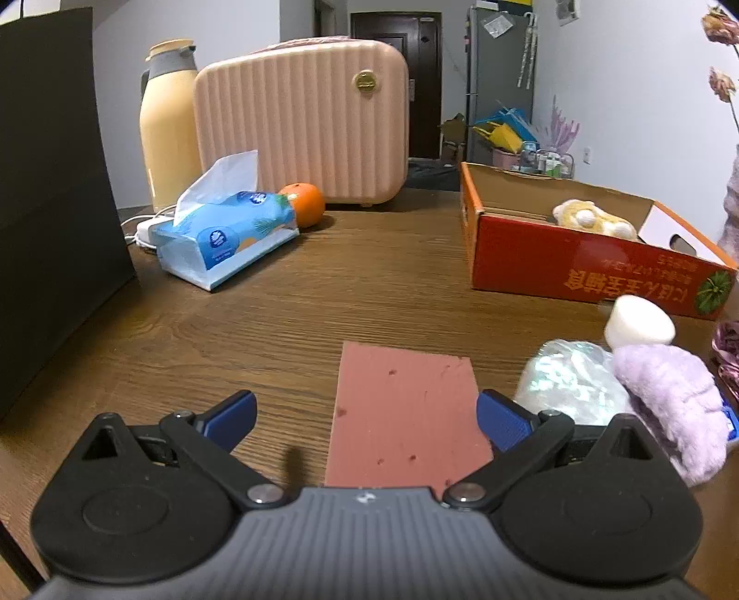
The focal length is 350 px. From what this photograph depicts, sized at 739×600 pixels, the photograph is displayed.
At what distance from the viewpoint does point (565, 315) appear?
0.876 ft

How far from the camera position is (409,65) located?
370.5cm

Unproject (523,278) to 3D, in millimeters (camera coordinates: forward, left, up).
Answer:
(282, -136, 26)

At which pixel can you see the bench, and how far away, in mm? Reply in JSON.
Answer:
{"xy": [370, 286], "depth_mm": 307}

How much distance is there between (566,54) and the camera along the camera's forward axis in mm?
1488

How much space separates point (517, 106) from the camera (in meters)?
2.363

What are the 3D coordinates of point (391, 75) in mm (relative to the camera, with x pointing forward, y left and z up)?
(356, -29, 288)

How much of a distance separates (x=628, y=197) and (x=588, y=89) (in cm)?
160.9

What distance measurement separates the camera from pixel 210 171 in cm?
30.7

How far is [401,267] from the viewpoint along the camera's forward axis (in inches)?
13.26

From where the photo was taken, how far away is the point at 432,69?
3.692m

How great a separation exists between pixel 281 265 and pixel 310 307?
0.087 meters

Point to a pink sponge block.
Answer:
(407,416)

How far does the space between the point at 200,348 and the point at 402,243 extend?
0.243 meters

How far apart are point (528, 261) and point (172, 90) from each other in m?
0.562

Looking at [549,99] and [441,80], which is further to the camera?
[441,80]

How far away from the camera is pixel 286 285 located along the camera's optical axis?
31.3cm

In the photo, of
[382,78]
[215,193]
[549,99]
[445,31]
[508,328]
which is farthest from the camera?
[445,31]

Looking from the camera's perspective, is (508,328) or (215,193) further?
(215,193)
